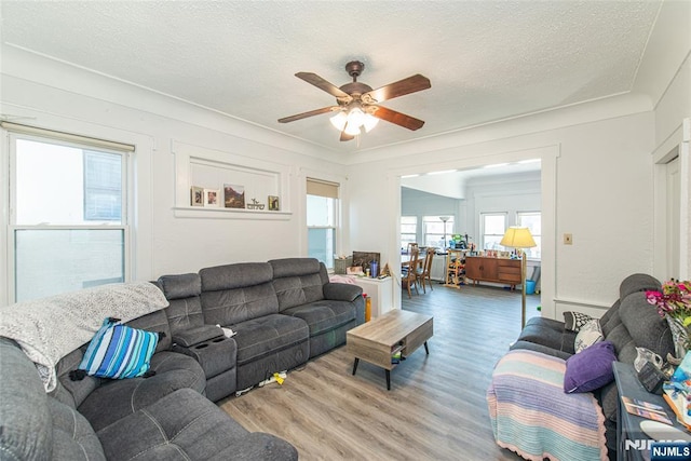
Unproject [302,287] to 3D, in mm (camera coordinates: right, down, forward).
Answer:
(-553, 742, 3654)

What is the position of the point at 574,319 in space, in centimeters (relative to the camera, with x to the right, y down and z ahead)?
(215, 83, 264)

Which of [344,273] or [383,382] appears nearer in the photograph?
[383,382]

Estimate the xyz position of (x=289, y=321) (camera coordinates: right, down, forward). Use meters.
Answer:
(-0.57, 0.92, 2.87)

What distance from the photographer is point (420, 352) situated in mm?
3281

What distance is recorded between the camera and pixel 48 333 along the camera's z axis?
1.58m

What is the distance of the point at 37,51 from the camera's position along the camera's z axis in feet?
6.54

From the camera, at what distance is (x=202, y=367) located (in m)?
2.10

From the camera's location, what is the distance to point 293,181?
4.09m

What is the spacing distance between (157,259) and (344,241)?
2.91 meters

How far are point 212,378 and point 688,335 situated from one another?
2.82 metres

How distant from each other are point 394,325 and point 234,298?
5.56 ft

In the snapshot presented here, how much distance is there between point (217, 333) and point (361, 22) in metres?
2.52

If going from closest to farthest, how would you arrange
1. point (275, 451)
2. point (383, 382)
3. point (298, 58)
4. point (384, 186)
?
point (275, 451), point (298, 58), point (383, 382), point (384, 186)

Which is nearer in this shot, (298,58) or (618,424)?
(618,424)

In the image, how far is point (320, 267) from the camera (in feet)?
13.2

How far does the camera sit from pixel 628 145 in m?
2.78

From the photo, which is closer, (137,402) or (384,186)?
(137,402)

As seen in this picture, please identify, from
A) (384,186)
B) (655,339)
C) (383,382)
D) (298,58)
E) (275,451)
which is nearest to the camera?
(275,451)

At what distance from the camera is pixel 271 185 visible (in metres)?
3.92

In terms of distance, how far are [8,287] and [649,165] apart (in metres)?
5.49

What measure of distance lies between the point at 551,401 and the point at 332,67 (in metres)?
2.65

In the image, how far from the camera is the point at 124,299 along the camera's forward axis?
6.97 feet
